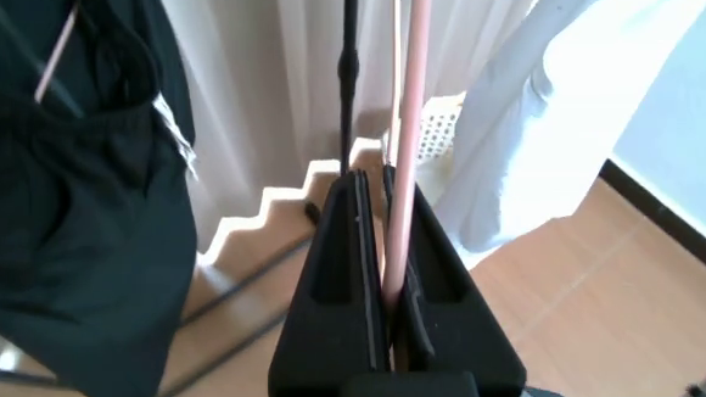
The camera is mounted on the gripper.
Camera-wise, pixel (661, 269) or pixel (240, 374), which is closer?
pixel (240, 374)
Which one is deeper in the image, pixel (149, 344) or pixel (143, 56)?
pixel (149, 344)
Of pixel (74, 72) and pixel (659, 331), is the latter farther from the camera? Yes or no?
yes
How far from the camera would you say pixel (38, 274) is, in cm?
approximately 31.8cm
